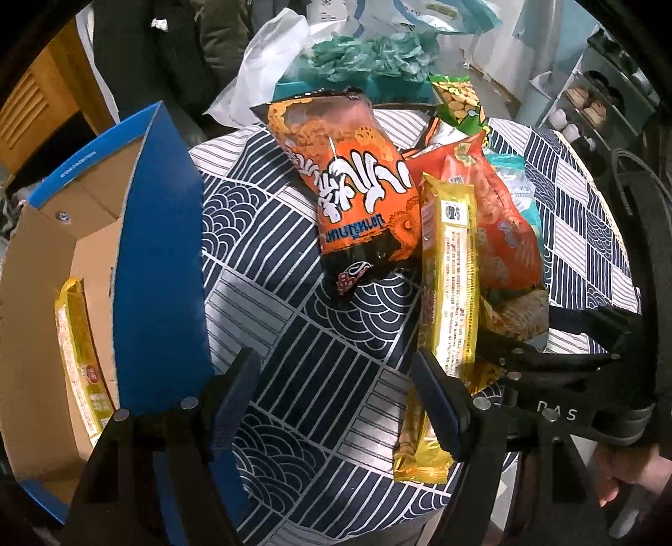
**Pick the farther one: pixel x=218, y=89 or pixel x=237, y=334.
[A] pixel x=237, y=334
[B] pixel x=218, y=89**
[B] pixel x=218, y=89

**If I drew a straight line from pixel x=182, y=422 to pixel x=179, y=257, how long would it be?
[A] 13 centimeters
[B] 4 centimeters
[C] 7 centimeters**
[A] 13 centimeters

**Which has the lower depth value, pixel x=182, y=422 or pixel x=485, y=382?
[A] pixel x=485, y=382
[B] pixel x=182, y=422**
[B] pixel x=182, y=422

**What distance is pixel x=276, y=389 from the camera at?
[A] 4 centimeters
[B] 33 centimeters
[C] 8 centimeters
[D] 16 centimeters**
[D] 16 centimeters

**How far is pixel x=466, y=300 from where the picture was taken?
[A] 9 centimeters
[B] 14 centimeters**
[B] 14 centimeters

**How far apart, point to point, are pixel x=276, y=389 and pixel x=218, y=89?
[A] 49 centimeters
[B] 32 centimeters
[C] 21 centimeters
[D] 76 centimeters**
[A] 49 centimeters

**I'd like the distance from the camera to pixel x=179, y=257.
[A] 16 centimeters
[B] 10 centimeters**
[A] 16 centimeters

